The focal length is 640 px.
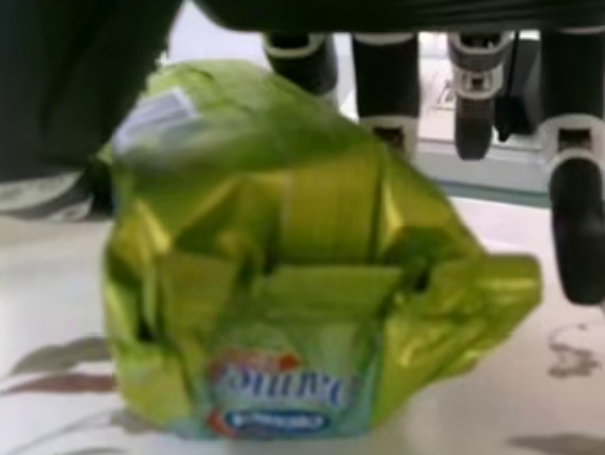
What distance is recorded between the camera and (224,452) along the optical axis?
0.094 meters

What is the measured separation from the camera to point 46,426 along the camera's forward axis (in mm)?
99

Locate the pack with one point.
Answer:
[273, 252]

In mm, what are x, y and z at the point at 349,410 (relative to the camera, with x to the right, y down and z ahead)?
(7, 28, 97)

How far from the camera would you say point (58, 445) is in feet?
0.307

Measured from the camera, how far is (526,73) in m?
0.374

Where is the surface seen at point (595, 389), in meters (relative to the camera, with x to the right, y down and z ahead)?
(0.054, 0.031, 0.109)

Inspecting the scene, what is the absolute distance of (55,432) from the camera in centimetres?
9.7

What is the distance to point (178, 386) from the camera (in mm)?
91

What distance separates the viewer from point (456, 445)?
0.306 ft

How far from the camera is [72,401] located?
10.7 cm
